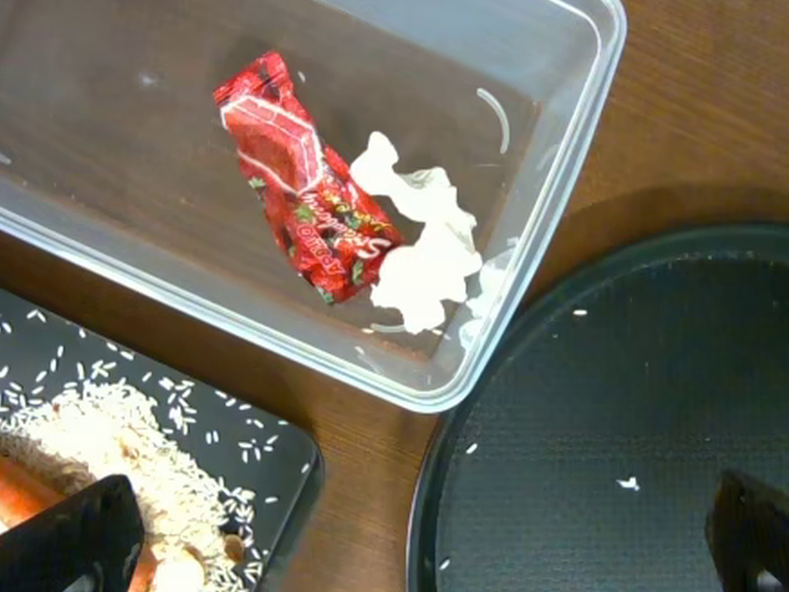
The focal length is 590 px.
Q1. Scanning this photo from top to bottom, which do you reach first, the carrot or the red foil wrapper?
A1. The red foil wrapper

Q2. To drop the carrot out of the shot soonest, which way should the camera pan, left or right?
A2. Right

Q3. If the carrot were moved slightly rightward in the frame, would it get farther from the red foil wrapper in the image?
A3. No

